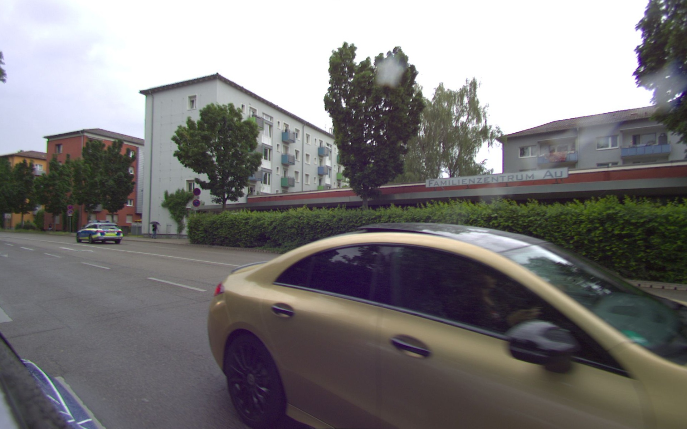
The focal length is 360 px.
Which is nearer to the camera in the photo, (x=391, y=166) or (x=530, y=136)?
(x=391, y=166)

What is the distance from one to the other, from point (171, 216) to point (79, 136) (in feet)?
107

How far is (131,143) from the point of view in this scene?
201ft

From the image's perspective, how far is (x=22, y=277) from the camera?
999 cm

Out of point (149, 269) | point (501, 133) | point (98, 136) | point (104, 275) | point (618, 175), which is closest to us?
point (104, 275)

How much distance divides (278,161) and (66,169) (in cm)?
3231

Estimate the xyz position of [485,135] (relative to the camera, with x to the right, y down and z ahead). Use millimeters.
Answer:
(16652, -8586, 40323)

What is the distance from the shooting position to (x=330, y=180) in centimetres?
5647

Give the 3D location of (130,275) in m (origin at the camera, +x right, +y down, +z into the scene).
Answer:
(-5.99, 1.73, 10.30)

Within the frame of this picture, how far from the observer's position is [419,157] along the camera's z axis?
1524 inches

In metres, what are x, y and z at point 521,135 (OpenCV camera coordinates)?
(21.92, -9.00, 42.60)

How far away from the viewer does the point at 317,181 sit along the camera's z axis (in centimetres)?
5226

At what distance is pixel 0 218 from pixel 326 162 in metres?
72.6

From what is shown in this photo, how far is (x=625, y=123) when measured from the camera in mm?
36813

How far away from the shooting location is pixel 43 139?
58.9 m

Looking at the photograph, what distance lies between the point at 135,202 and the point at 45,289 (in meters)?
61.4

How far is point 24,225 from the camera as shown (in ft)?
218

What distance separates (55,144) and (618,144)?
78157 mm

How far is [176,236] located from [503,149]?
39.2 meters

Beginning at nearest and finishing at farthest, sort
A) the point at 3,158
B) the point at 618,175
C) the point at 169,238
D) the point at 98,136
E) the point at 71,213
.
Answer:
1. the point at 618,175
2. the point at 169,238
3. the point at 71,213
4. the point at 98,136
5. the point at 3,158

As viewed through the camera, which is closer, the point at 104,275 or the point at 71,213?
the point at 104,275

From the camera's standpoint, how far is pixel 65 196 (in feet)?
169

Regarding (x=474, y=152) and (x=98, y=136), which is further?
(x=98, y=136)
